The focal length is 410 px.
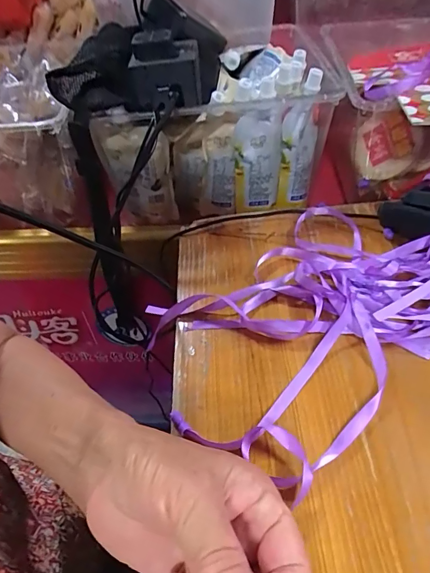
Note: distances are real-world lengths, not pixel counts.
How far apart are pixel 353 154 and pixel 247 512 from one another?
47.5 cm

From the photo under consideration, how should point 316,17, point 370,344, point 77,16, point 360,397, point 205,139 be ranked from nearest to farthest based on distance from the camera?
point 360,397, point 370,344, point 205,139, point 77,16, point 316,17

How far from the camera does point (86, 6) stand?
75.5 cm

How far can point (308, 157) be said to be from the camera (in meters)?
0.555

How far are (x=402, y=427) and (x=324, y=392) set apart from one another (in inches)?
2.39

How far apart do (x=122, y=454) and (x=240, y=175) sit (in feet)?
1.390

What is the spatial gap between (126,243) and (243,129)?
197 millimetres

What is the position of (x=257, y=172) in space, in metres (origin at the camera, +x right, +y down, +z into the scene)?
(0.055, -0.130, 0.545)

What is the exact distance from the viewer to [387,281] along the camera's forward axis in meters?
0.376

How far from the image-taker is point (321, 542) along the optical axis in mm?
220

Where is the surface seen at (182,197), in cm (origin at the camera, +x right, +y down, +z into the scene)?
(-4.3, -10.9, 59.1)

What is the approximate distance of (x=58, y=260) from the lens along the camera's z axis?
567 millimetres

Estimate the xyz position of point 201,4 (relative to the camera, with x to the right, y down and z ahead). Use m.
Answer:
(-0.016, -0.398, 0.709)

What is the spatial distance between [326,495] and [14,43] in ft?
2.621

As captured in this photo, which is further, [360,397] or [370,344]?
[370,344]

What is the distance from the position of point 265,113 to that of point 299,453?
0.392 meters

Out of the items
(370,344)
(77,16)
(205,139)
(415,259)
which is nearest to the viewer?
(370,344)

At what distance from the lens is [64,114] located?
1.694 ft

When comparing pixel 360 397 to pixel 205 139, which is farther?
pixel 205 139

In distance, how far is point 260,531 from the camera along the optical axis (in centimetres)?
16.7

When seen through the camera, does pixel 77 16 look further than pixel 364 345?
Yes

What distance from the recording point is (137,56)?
48.9 centimetres

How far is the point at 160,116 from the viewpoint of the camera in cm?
48.1
